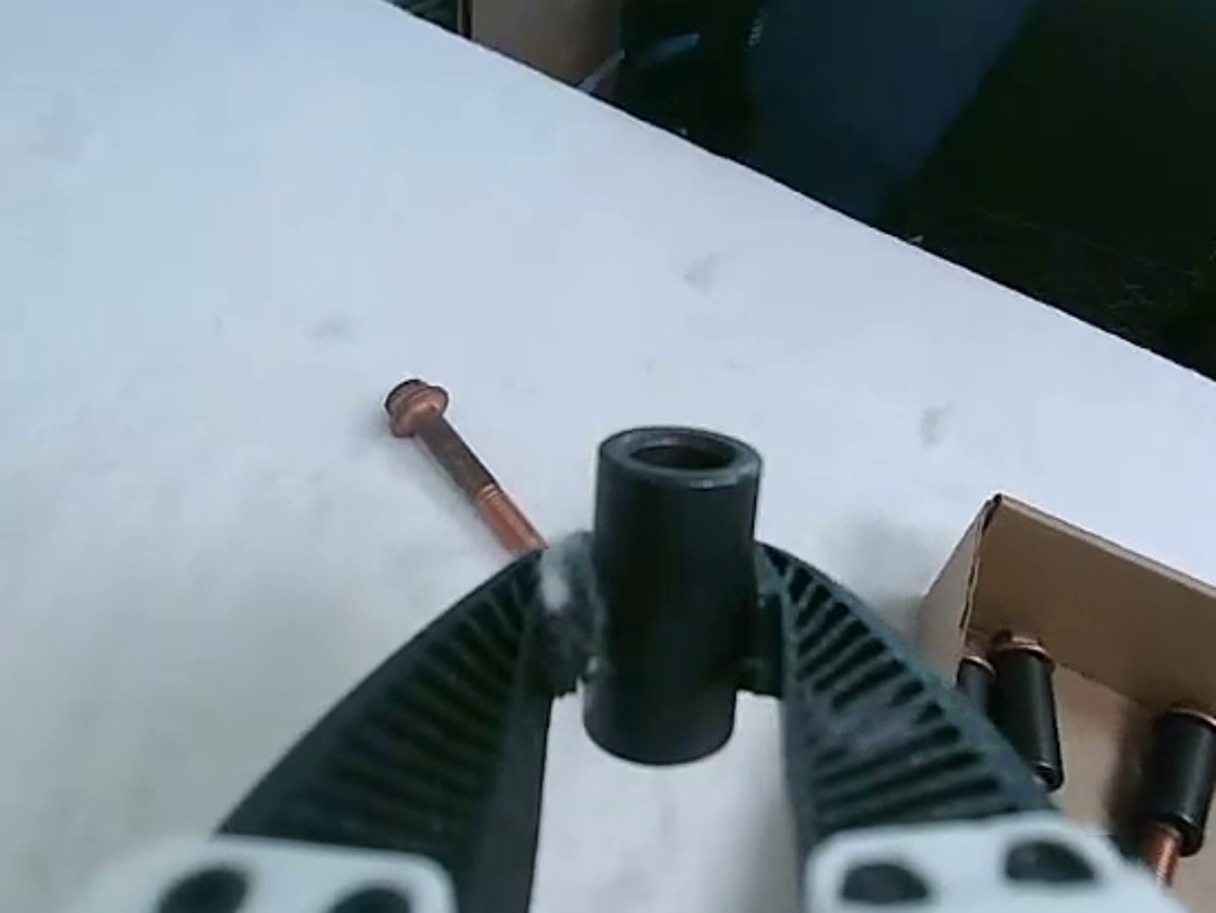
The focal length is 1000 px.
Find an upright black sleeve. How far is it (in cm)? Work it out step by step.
Position in the image: (674, 541)
Opposite edges: (665, 763), (685, 427)
Apparent size = √((685 − 665)² + (763 − 427)²) = 337 px
Real size ≈ 4.2 cm
Depth = focal length × real size ÷ apparent size = 1000 × 4.2 ÷ 337 = 12.5 cm
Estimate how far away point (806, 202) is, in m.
0.512
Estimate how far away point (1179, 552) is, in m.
0.382
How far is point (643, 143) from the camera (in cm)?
50.9
